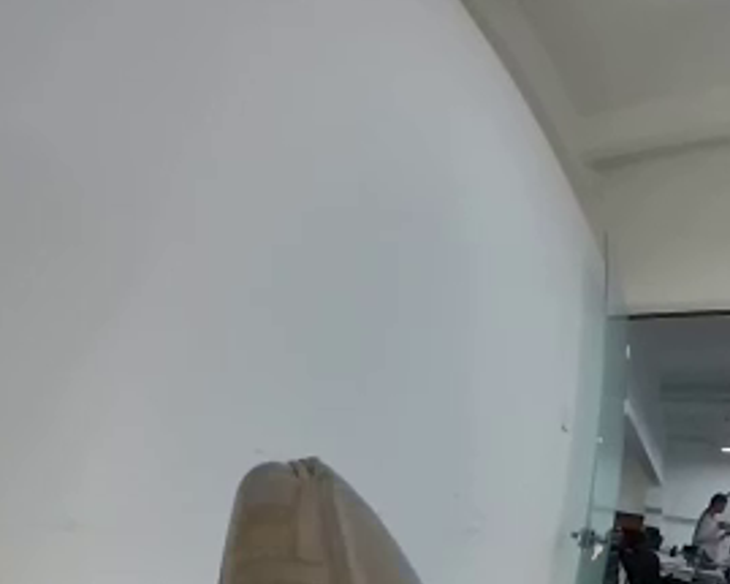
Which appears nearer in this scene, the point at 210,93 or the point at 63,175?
the point at 63,175

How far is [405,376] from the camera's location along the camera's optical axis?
2.561ft

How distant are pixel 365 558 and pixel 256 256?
0.54m

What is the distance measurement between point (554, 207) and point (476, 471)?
3.891 feet

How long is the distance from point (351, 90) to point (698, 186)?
8.887 feet

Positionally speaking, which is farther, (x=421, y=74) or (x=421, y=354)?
(x=421, y=74)

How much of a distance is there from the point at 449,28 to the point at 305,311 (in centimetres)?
106.8

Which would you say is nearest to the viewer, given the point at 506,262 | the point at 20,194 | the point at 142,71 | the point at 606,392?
the point at 20,194

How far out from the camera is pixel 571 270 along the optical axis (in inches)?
67.34

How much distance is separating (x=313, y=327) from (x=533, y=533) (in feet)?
3.76

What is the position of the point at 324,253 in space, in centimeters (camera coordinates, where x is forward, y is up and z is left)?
(67.8, 6.2, 6.6)

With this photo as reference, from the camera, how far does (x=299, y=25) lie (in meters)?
0.74

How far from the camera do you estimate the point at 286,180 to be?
649 millimetres

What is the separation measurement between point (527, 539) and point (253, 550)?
1.41m

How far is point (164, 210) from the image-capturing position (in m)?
0.50

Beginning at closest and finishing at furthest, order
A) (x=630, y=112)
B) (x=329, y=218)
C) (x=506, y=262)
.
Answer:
1. (x=329, y=218)
2. (x=506, y=262)
3. (x=630, y=112)

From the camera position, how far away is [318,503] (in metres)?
0.09

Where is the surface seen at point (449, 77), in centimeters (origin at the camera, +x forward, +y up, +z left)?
(113.1, 60.2, -22.9)

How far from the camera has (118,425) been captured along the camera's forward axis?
0.40 meters

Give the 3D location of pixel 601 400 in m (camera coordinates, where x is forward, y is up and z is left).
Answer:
(1.837, -0.489, -1.183)

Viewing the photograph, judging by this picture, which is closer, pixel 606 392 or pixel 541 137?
pixel 541 137

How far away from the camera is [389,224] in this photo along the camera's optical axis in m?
0.81

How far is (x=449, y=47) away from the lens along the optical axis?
1.17 metres
